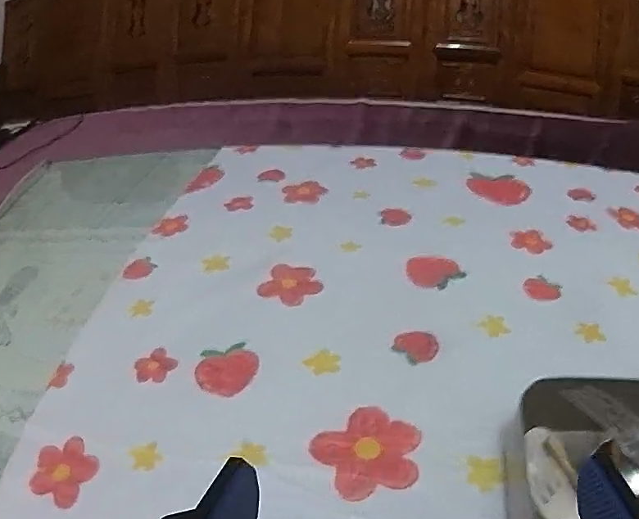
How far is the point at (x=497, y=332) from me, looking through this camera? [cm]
~37.7 cm.

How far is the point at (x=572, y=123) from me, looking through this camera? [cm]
~108.3 cm.

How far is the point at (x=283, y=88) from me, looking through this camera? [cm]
~130.6 cm.

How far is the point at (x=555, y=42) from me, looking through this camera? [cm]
~111.2 cm.

